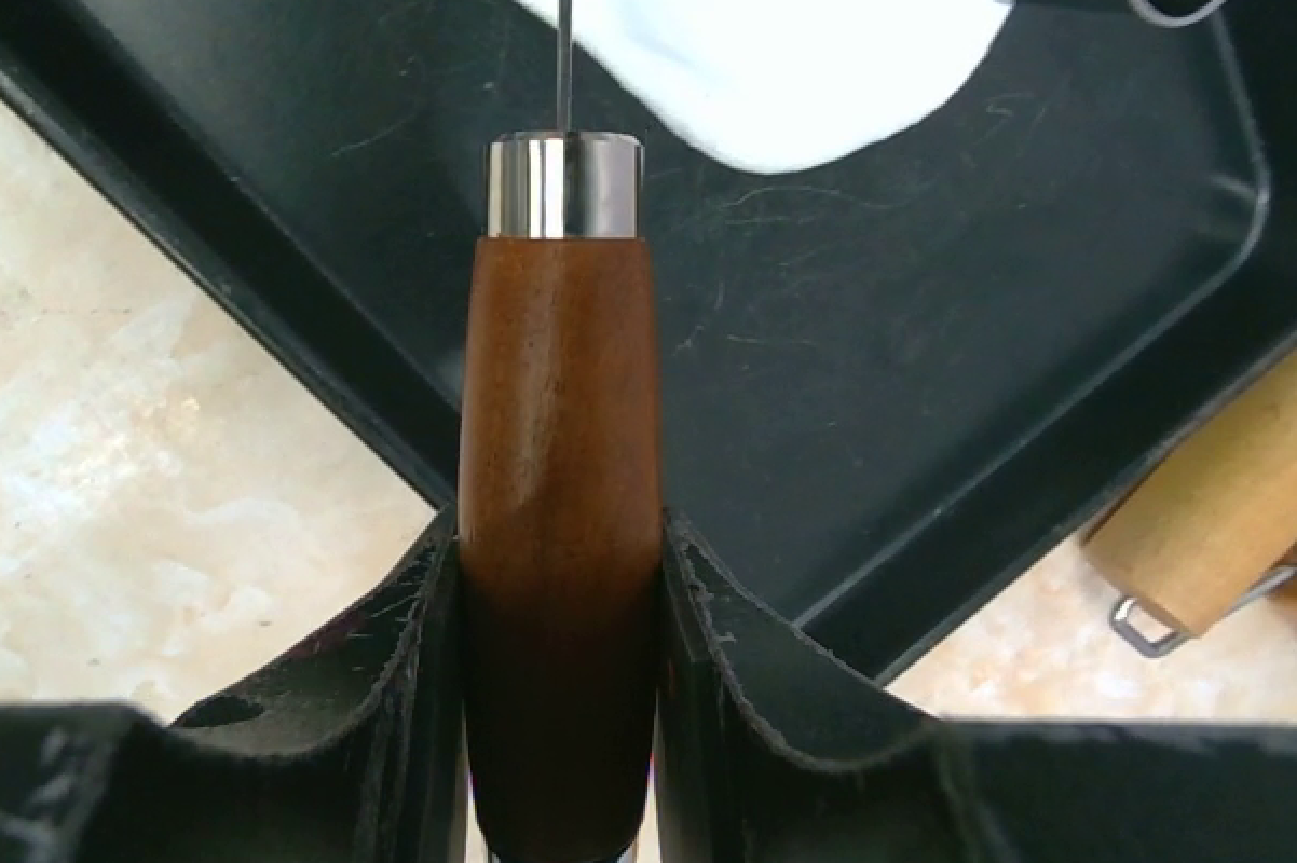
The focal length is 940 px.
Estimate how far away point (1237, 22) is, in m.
0.236
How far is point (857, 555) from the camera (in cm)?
27.1
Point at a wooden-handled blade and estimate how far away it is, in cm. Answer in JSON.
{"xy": [560, 415], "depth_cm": 11.1}
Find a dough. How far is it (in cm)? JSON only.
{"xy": [760, 24], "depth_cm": 19.5}
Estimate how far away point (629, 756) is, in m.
0.118
